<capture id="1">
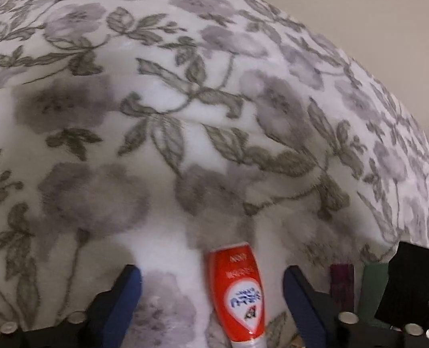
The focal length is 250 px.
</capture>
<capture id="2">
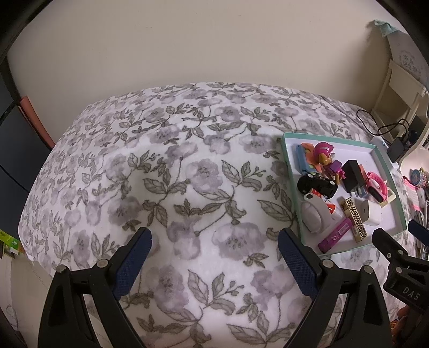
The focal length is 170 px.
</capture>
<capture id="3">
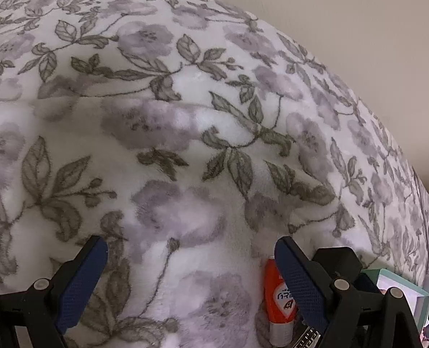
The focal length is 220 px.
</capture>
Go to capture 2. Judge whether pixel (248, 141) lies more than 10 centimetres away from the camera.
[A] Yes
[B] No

A

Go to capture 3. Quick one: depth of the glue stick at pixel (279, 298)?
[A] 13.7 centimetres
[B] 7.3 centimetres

A

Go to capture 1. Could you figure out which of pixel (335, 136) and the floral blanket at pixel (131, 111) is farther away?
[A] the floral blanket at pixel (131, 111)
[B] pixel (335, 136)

B

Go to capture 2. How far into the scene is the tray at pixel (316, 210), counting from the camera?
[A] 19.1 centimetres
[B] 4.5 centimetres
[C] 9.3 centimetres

A

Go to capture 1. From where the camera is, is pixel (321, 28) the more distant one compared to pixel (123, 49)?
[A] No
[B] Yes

B

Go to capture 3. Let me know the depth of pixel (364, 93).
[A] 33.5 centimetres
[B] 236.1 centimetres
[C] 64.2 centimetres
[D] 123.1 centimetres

A

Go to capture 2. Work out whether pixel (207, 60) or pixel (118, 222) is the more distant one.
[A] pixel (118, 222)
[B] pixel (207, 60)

B

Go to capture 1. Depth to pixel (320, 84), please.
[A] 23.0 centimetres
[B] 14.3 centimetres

A

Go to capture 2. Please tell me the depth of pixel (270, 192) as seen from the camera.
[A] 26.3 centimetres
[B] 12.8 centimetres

A

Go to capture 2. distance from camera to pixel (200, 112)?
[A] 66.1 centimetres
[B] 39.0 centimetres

B

